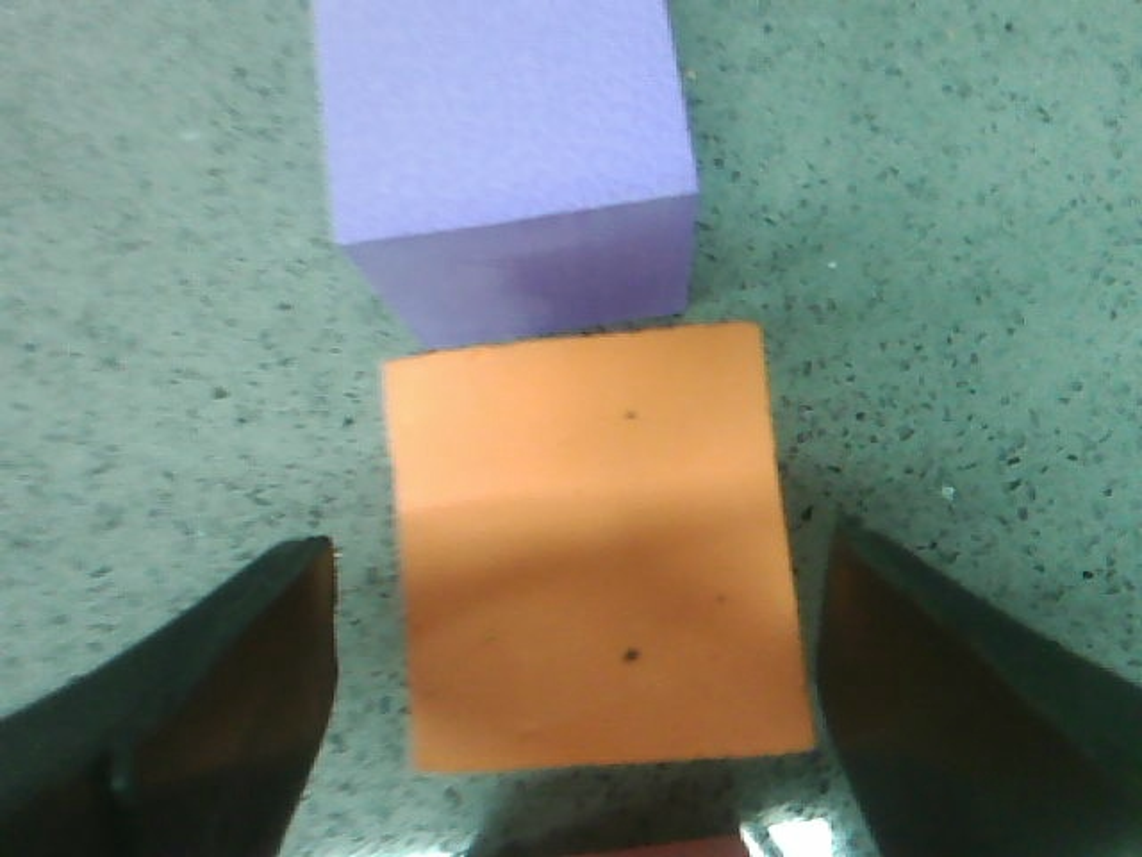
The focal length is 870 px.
Prompt: Check this for me: is the orange cube seen at (600, 599) narrower than 0.04m?
Options: No | Yes
Response: No

Prompt: in the photo, does the purple cube seen at (513, 183) have to go down or up to get to the orange cube seen at (600, 599)?
Options: down | up
Response: down

